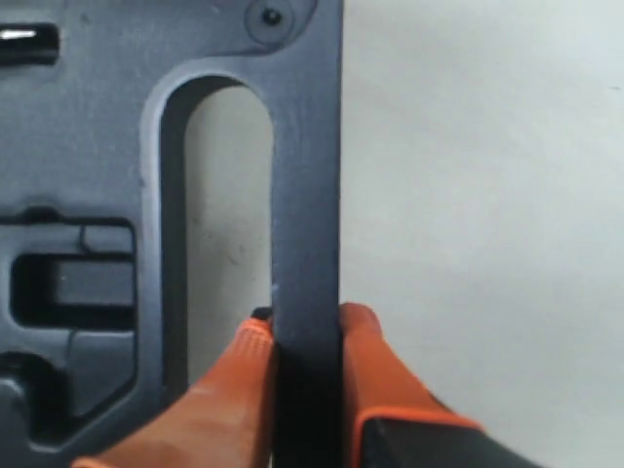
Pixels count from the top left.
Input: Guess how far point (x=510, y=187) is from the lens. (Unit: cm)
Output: around 25.9 centimetres
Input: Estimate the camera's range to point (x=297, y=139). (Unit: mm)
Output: around 98 millimetres
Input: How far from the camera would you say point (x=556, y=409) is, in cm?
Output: around 28.2 centimetres
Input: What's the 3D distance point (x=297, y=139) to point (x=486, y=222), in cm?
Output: around 18.6 centimetres
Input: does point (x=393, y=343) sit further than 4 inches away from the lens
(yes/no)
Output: yes
